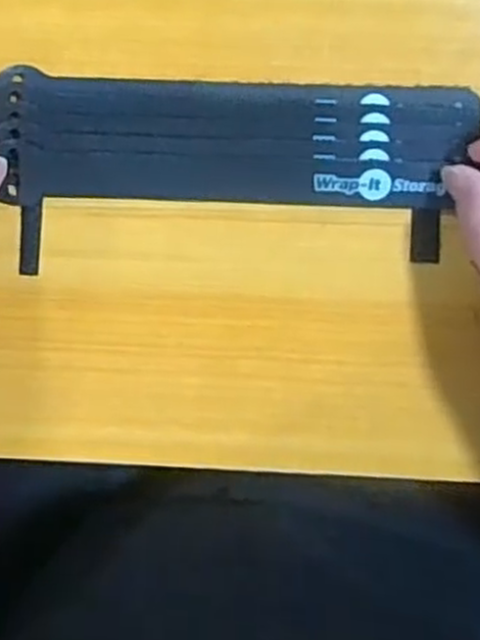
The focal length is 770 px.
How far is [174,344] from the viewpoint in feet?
1.086

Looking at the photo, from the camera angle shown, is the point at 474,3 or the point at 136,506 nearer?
the point at 474,3

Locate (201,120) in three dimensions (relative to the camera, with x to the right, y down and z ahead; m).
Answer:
(-0.016, -0.082, 0.311)

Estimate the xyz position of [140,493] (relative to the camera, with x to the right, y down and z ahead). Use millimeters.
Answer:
(-46, 76, 369)

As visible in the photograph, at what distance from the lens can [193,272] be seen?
323 mm

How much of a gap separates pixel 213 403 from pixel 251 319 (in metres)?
0.039

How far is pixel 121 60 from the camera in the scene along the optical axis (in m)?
0.307

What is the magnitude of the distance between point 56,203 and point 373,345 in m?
0.143

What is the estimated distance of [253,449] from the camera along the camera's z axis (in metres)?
0.342

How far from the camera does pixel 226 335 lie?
1.084 ft

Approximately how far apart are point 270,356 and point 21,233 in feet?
0.381

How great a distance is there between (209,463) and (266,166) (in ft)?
0.419

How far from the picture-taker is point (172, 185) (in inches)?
12.42

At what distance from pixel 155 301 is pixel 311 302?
6.4 cm

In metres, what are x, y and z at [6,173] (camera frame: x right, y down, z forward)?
(-0.097, -0.060, 0.309)

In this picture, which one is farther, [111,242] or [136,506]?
[136,506]

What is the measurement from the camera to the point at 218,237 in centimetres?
32.0

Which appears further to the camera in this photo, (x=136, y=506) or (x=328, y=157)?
(x=136, y=506)

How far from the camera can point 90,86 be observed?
308mm

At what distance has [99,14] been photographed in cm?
30.6

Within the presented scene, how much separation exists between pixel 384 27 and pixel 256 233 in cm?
10.0
